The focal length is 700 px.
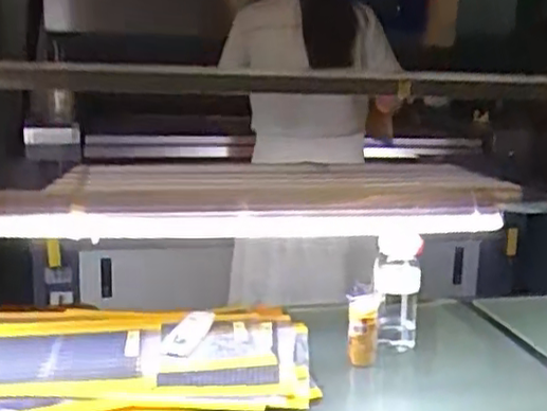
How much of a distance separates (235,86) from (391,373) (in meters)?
0.615

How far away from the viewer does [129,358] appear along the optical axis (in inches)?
46.54

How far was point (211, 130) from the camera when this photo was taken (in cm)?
166.7

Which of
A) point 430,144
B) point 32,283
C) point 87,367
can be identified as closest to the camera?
point 87,367

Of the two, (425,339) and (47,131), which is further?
(47,131)

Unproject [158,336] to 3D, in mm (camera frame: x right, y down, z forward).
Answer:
(-199, 226, 1219)

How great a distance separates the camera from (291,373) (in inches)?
47.29

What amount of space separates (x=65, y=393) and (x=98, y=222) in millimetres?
273

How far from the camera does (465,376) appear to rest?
1277 mm

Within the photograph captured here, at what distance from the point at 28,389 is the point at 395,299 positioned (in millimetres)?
670

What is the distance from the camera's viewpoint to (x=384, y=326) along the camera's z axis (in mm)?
1337

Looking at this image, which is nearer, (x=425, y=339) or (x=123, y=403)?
(x=123, y=403)

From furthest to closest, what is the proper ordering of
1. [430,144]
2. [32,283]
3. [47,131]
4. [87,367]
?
[32,283] > [430,144] > [47,131] > [87,367]

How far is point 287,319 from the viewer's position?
1.418 meters

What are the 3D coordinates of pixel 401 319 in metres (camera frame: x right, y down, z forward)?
(0.246, 0.218, 1.340)

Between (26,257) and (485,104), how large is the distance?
4.018 feet

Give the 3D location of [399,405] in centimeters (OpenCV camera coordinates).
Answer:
(22.1, 35.0, 122.6)

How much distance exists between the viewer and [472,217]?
1350 mm

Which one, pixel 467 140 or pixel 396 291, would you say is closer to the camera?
pixel 396 291

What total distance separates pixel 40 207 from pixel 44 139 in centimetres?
68.2

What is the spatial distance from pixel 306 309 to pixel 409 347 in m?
0.272

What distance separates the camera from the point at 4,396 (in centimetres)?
101.5

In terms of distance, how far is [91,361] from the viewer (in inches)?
45.88
